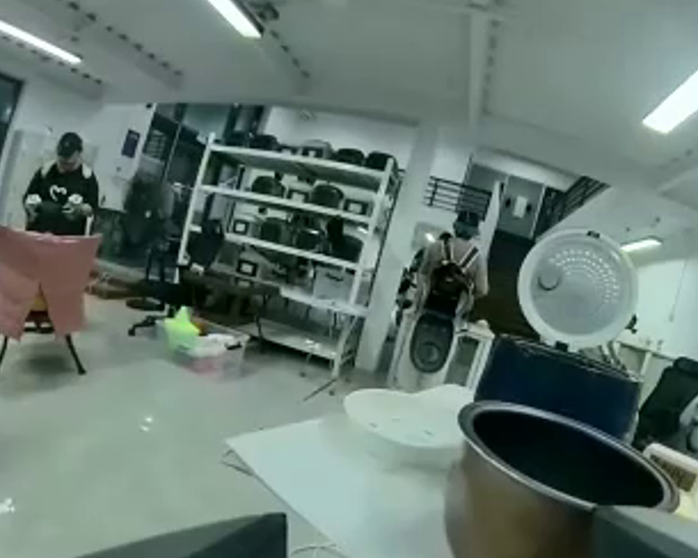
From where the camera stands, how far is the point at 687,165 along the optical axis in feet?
6.961

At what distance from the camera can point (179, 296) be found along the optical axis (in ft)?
9.998

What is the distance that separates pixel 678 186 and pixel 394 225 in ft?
9.913

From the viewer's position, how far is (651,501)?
0.202m

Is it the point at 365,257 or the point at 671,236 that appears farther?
the point at 671,236

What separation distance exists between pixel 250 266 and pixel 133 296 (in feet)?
5.612

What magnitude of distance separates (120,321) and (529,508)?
3.796 metres

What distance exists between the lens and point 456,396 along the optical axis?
2.732 feet

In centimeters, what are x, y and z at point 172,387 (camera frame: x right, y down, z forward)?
(-115.4, 64.8, 213.2)

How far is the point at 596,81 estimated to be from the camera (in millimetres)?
2073

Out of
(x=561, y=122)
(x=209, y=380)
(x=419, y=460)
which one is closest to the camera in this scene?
(x=419, y=460)

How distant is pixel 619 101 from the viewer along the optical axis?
6.993ft

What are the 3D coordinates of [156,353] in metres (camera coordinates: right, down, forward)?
(-1.536, 0.530, 2.656)

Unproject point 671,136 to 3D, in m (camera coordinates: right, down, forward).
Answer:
(2.586, -1.383, 2.088)

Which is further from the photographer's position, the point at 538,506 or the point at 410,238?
the point at 410,238

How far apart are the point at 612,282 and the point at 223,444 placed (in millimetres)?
1788

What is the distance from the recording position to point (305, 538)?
107.9 cm

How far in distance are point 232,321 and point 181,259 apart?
115.2 cm

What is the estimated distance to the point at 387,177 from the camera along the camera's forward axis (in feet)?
10.016

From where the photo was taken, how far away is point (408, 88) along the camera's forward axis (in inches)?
133.01

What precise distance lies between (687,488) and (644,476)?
40.3 centimetres

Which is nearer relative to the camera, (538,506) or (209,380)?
(538,506)

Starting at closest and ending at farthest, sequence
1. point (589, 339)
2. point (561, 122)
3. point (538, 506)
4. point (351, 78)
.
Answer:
point (538, 506) → point (589, 339) → point (561, 122) → point (351, 78)
